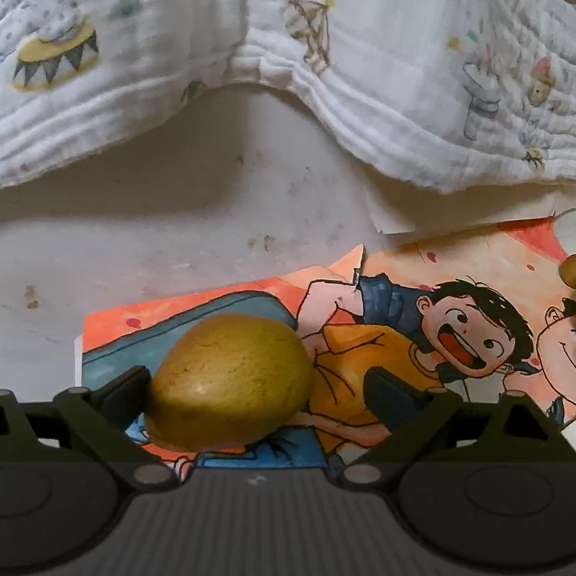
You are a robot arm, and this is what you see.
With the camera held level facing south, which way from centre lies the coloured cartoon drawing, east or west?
West

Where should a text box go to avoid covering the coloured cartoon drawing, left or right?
Left

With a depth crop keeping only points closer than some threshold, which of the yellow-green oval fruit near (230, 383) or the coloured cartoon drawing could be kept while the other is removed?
The yellow-green oval fruit

